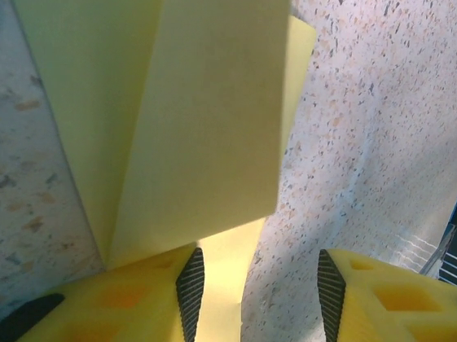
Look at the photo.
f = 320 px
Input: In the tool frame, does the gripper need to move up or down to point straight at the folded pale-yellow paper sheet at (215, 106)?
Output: Up.
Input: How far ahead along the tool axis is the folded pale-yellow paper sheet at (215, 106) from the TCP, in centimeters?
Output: 0.5 cm.
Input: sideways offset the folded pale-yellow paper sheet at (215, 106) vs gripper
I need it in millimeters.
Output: 11 mm to the left.
